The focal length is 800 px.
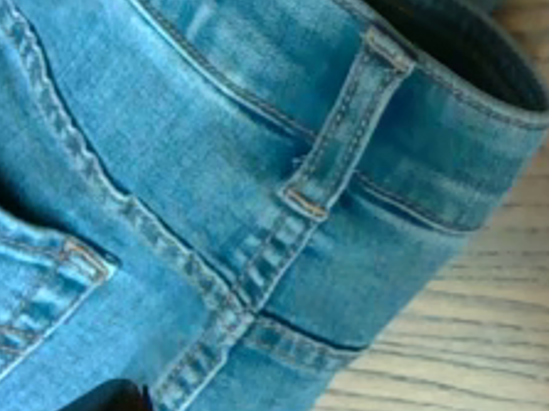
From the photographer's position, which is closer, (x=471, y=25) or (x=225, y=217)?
(x=471, y=25)

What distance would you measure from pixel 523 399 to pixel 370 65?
0.127 meters

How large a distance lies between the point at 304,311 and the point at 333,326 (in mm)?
11

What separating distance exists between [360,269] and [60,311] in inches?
4.13

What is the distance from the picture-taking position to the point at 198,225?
10.37 inches

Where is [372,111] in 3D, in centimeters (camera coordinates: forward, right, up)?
(22.8, 2.9, 2.7)

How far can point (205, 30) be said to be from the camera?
0.243 meters

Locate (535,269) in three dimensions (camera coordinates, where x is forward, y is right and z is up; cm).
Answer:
(24.7, 8.3, -2.1)

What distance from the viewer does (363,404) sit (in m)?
0.284

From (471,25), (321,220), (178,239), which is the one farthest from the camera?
(178,239)

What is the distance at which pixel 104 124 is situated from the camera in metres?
0.265

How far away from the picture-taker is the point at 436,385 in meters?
0.273

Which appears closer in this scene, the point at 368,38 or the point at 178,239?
the point at 368,38

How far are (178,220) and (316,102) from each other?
0.203 ft

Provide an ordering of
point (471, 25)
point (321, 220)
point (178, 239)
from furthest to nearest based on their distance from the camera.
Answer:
point (178, 239)
point (321, 220)
point (471, 25)

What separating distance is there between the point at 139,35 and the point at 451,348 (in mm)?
141

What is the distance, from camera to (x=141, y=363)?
28.7 cm

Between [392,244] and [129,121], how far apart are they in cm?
9.0

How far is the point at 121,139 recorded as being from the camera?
264 mm

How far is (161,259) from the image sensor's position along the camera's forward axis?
27.2 centimetres

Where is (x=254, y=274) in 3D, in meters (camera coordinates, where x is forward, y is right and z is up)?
(0.262, -0.005, -0.021)

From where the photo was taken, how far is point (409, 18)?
228 millimetres
